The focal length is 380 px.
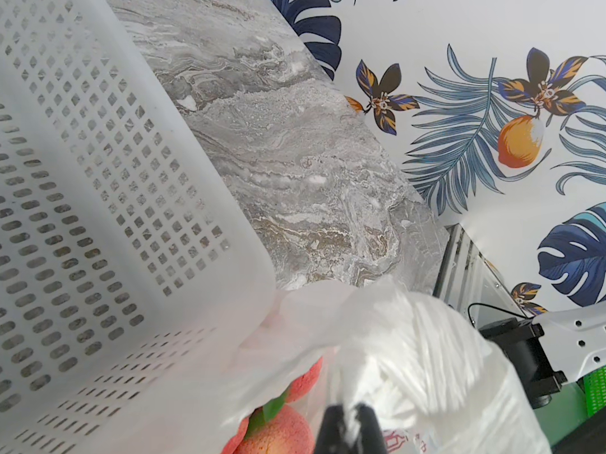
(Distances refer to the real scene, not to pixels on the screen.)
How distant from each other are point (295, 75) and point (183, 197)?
0.372 meters

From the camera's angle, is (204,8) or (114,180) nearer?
(114,180)

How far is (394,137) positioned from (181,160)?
1.729ft

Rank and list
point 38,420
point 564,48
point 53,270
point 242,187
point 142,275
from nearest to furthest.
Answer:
point 38,420
point 53,270
point 142,275
point 242,187
point 564,48

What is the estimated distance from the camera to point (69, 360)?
27.4cm

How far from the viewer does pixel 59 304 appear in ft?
0.934

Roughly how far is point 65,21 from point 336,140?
14.53 inches

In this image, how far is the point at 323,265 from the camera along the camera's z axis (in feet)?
1.477

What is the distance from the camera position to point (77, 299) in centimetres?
28.8

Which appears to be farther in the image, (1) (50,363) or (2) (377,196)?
(2) (377,196)

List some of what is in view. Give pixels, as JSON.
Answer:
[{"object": "bag", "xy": [453, 422]}]

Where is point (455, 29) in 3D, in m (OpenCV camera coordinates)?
(0.246, -0.298, 0.568)

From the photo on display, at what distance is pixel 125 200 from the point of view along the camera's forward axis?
304 millimetres

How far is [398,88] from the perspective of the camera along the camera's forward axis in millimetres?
663

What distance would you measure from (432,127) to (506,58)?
0.529 feet

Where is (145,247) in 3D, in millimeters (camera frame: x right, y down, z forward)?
(-117, 14, 308)

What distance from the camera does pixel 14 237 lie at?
28.5 cm

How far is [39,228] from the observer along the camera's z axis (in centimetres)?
29.7
